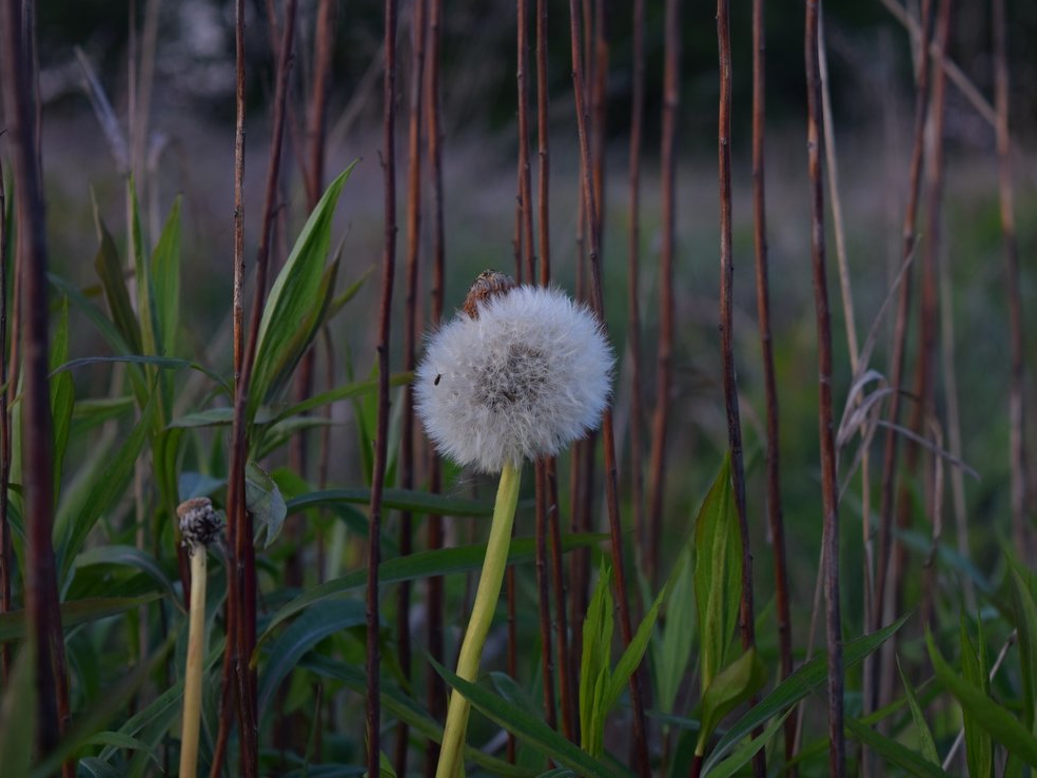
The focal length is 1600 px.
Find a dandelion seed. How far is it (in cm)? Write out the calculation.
Pixel: (513, 374)
Edges: (432, 438), (591, 314)
Size in the image = sqrt((591 - 432)^2 + (438 - 314)^2) = 202 px
True size: about 4.4 cm
Distance from the camera = focal length * true size / size in the image = 1600 * 4.4 / 202 = 34.9 cm
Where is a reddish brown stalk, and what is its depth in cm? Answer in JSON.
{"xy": [3, 374], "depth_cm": 35.9}
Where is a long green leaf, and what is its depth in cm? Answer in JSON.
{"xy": [419, 568], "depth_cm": 40.2}
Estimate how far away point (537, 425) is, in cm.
34.6
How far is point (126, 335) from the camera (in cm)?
43.5
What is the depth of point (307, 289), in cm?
38.6
